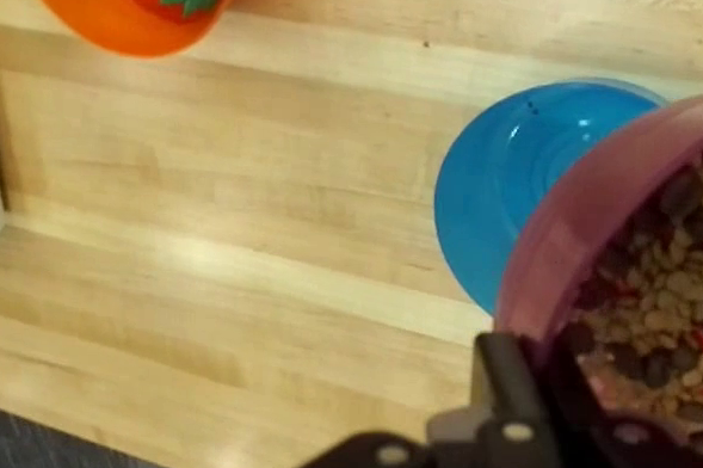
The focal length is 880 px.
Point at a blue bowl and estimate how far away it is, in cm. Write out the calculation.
Pixel: (518, 146)
Opposite edges: (446, 260), (594, 79)
Apparent size = √((594 - 446)² + (260 - 79)²) = 234 px
Real size ≈ 9.7 cm
Distance = focal length · real size / apparent size = 880 · 9.7 / 234 = 36.5 cm
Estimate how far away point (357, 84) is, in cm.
41.0
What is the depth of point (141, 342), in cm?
56.2
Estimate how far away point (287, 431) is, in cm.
55.2
